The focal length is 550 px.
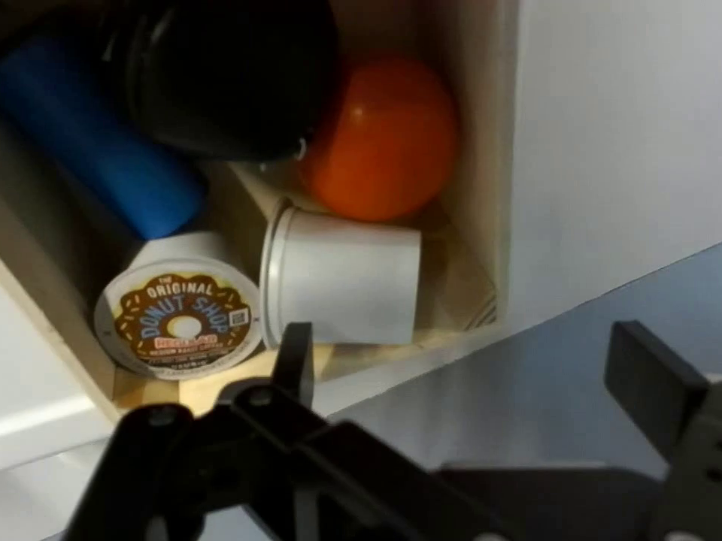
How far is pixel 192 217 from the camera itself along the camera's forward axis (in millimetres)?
172

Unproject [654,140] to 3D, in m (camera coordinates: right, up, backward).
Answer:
(0.202, 0.090, -0.381)

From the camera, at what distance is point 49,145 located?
0.487ft

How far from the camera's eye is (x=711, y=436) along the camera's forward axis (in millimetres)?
93

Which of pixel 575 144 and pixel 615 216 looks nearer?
pixel 575 144

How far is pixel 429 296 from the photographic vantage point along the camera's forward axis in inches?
7.73

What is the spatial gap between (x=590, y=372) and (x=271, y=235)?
368 millimetres

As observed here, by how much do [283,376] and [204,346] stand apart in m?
0.060

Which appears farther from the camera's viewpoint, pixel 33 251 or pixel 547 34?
pixel 547 34

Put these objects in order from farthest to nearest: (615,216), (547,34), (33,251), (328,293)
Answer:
(615,216) → (547,34) → (328,293) → (33,251)

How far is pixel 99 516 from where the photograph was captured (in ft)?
0.272

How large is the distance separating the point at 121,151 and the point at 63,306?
0.149 feet

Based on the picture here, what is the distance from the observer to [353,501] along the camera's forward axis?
0.269 ft

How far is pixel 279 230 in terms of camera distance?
0.168m

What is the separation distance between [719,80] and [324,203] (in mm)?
324

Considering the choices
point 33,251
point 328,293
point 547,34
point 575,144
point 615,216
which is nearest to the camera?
point 33,251

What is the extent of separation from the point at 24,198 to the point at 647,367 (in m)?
0.165

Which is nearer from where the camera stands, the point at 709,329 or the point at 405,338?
the point at 405,338

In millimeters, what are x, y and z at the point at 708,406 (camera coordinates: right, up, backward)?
(69, -27, -109)

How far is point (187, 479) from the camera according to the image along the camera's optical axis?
0.353 ft

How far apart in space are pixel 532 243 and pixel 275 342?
0.287 meters

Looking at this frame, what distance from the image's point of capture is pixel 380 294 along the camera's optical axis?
16.8cm

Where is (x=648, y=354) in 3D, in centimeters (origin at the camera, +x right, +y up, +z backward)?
(7.1, -2.1, -13.6)
